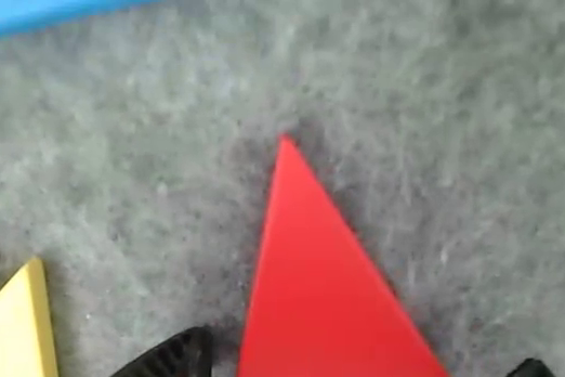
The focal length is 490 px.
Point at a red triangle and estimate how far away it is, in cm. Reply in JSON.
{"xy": [338, 368], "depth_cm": 11.0}
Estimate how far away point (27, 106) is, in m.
0.098
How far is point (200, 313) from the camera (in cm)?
11.3
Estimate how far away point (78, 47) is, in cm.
9.5
